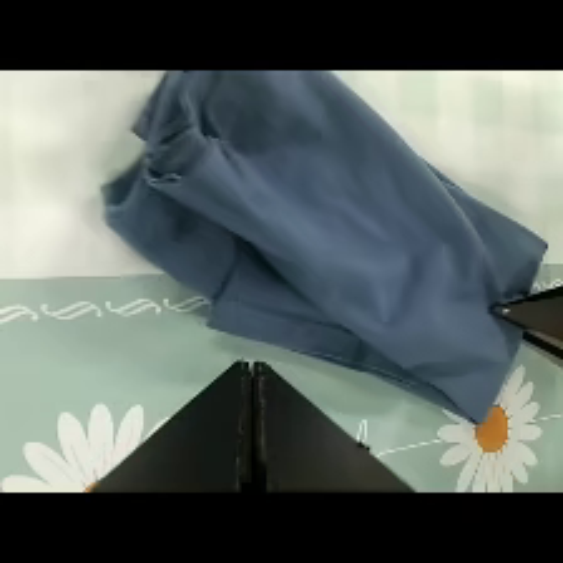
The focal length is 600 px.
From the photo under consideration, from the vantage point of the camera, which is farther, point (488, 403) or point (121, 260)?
point (488, 403)

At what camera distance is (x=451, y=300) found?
17.02 inches

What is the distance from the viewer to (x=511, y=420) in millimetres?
491

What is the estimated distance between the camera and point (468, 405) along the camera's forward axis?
0.456 meters

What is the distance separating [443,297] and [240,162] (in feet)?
0.579

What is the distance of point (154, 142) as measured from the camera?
352 mm

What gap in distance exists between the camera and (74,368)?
1.075 feet

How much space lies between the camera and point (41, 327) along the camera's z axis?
0.321 meters

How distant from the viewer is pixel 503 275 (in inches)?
18.58

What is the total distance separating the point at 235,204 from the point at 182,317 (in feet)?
0.243

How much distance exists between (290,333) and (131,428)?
0.385 feet

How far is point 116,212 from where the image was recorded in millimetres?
343

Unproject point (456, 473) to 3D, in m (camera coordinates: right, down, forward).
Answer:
(0.147, 0.139, 0.460)

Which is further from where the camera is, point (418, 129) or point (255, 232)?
point (418, 129)

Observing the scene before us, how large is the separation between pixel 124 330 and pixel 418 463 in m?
0.240

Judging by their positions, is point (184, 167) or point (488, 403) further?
point (488, 403)

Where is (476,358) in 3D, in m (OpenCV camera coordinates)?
(0.156, 0.049, 0.440)

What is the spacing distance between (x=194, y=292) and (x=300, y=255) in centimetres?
6.9

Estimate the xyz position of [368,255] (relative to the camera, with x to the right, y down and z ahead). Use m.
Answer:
(0.070, -0.024, 0.402)

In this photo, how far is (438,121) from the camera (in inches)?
18.42

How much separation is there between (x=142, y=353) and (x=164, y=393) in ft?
0.090
